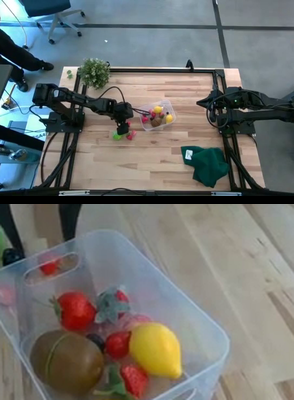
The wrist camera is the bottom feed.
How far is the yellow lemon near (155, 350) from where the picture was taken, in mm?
330 millimetres

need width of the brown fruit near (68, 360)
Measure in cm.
6.8 centimetres

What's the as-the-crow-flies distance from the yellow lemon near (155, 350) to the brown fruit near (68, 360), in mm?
77 millimetres

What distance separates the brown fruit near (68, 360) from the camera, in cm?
35.4 centimetres

